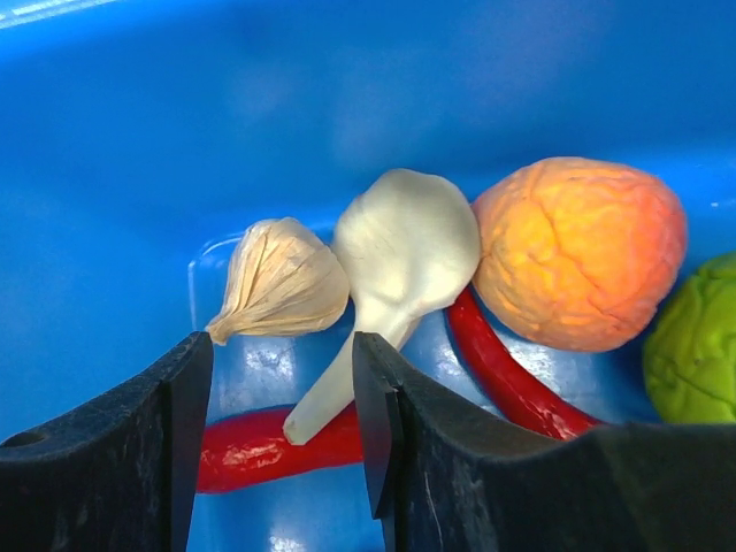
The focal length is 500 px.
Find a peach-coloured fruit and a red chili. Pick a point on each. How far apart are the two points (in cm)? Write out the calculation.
Peach-coloured fruit: at (581, 217), depth ~ 14.3 cm
Red chili: at (250, 457), depth ~ 18.3 cm
Offset in the image plane ~ 13.0 cm
Depth offset = 18.3 - 14.3 = 4.0 cm
Straight-line distance = sqrt(offset in the image plane**2 + depth offset**2) = sqrt(13.0**2 + 4.0**2) = 13.6 cm
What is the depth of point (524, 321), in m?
0.164
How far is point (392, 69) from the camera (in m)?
0.133
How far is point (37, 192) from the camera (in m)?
0.146
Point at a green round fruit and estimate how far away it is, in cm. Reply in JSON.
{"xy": [717, 345], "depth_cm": 14.3}
